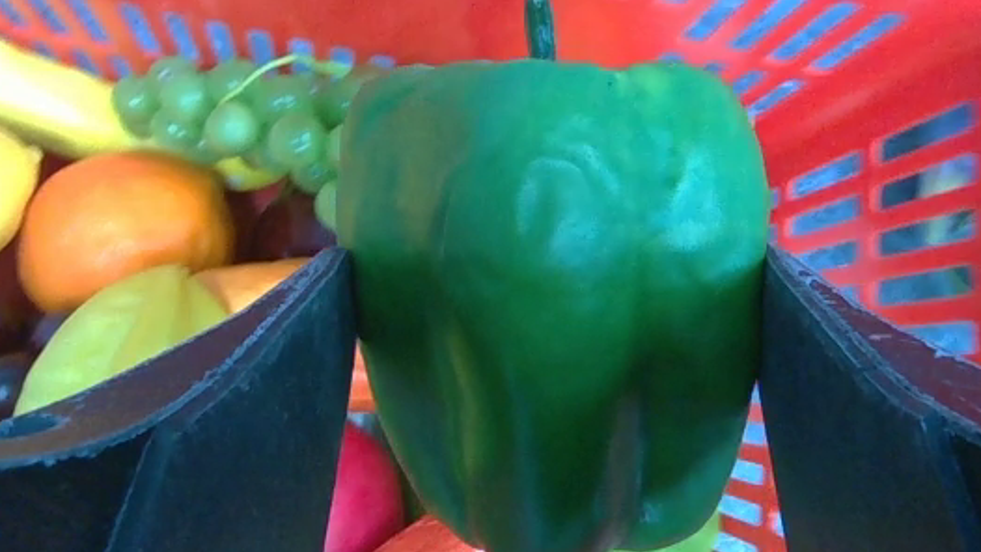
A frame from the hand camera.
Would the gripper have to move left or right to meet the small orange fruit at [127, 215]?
left

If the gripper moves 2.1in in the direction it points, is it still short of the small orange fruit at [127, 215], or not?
yes

